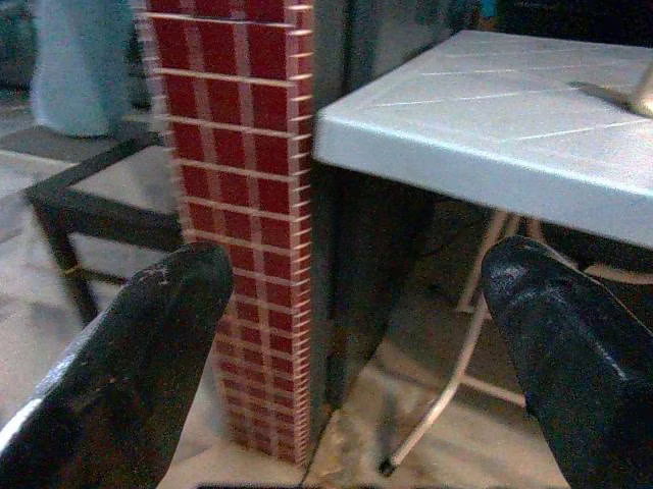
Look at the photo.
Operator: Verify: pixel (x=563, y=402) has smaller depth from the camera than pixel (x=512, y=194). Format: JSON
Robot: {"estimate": true}
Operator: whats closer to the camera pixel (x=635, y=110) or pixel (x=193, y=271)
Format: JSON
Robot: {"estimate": "pixel (x=193, y=271)"}
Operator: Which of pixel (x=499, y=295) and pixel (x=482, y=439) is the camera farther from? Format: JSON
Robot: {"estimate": "pixel (x=482, y=439)"}
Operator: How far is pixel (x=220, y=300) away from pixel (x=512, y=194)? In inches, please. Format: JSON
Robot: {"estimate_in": 11.2}
